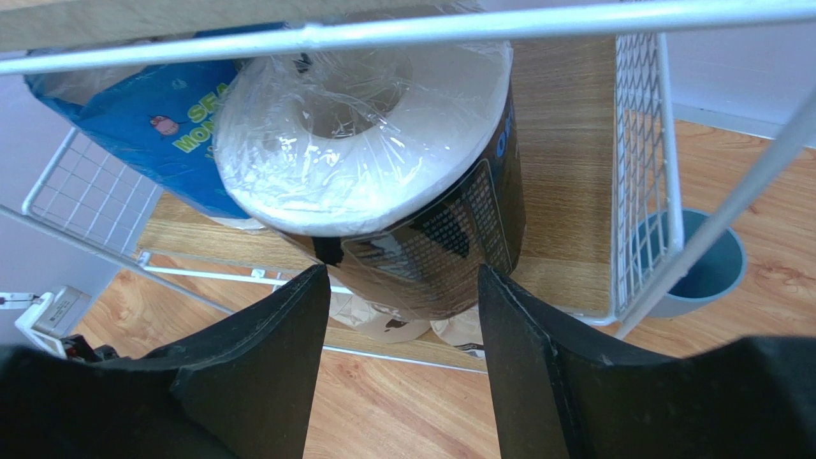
To switch this shot from landscape to portrait, suppose you rotate it a quarter turn to the right, clockwise. Would the blue cup at column 704, row 272 then sit below or above the dark-wrapped roll at column 422, row 190?

below

If the photo is trimmed a little at a time from the bottom, which of the dark-wrapped roll at column 422, row 190 or the blue cup at column 704, row 272 gets cut off first?

the blue cup

To push the blue cup at column 704, row 272 aside, should the gripper travel along the left or right part of the frame?

right

Which of the dark-wrapped roll at column 422, row 190 or the blue cup at column 704, row 272 leaves more empty space between itself and the top of the image?

the blue cup

A gripper starting at the camera moves straight at a fixed speed. Which of the dark-wrapped roll at column 422, row 190 or the blue cup at column 704, row 272 takes more time to reach?

the blue cup

Lowering the maximum range of a depth filter until one of the blue cup at column 704, row 272 or the dark-wrapped roll at column 422, row 190 is dropped, which goes first?

the blue cup

